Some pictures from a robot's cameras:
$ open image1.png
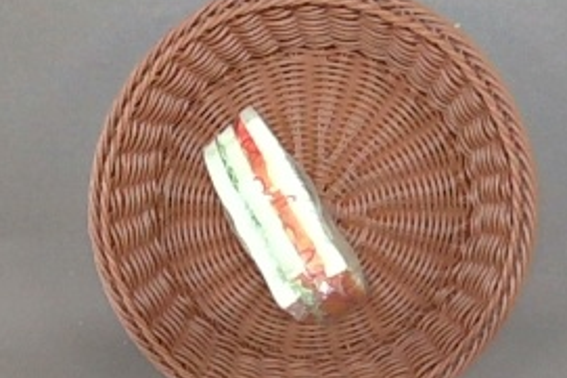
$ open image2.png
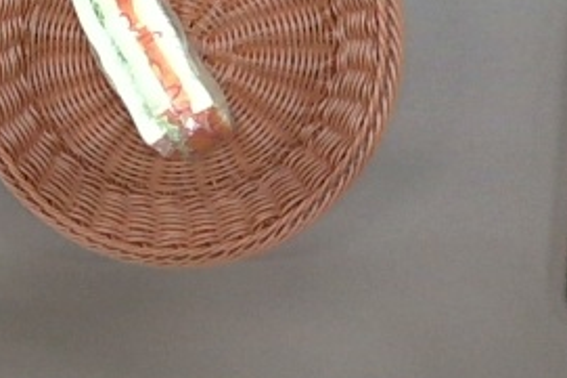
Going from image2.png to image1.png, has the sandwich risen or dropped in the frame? Dropped
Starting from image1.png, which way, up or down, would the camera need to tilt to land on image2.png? Down
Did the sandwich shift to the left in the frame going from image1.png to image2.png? Yes
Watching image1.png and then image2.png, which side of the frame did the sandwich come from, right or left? Right
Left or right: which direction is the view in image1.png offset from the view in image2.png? Left
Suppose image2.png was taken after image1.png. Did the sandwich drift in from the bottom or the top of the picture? The bottom
